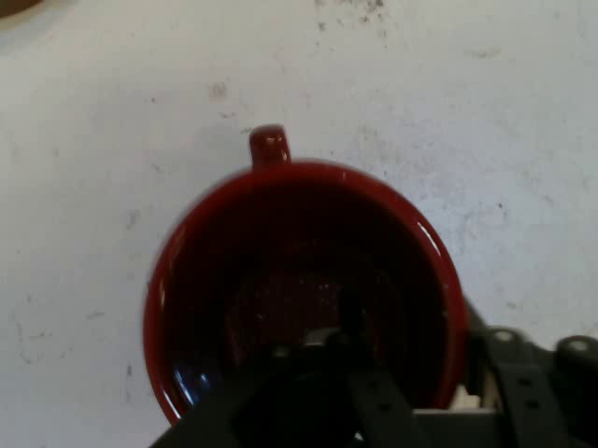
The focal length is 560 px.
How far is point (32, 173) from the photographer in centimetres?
28.6

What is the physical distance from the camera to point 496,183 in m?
0.262

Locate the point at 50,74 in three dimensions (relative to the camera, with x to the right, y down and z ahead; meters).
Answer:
(-0.129, -0.078, 0.296)

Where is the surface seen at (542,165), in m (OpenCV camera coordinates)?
(0.111, -0.027, 0.262)

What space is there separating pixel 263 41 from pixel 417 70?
7.9cm

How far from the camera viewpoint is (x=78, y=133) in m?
0.288

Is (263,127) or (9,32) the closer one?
(263,127)

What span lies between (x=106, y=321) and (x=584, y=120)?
241mm

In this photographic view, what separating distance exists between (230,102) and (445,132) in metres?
0.106

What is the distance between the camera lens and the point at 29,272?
27.5 cm

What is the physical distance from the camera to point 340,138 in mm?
274

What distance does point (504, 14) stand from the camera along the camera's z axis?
10.95 inches

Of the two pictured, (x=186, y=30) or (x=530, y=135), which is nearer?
(x=530, y=135)

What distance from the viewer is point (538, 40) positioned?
10.78 inches

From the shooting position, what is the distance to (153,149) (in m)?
0.282

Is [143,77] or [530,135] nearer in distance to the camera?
[530,135]

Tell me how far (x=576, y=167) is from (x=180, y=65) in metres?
0.197

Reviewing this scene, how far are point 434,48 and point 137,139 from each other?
15.3cm

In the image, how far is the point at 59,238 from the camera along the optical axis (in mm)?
277

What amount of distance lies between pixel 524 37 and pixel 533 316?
5.25 inches

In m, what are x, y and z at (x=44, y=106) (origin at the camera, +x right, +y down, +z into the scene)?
(-0.131, -0.060, 0.292)
